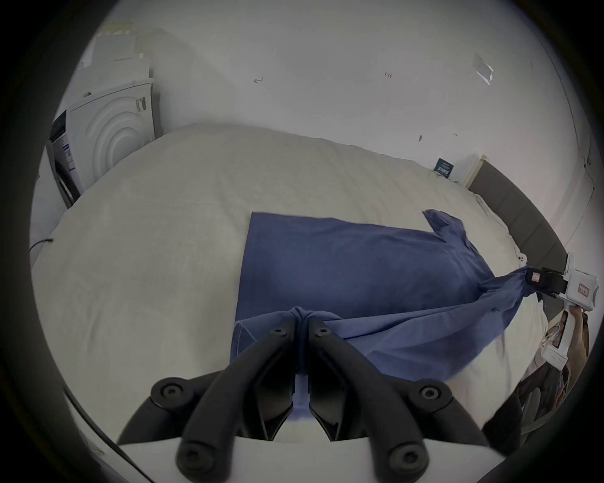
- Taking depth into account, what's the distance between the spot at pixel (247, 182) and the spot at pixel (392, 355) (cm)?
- 41.3 centimeters.
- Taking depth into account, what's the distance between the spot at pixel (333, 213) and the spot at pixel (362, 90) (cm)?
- 83.5 centimeters.
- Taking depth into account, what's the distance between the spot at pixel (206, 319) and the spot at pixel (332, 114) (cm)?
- 101.2 centimeters.
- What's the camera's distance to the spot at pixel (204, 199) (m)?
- 0.311 meters.
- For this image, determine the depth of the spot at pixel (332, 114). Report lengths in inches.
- 30.8 inches.
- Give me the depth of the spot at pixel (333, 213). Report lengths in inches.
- 13.9 inches.
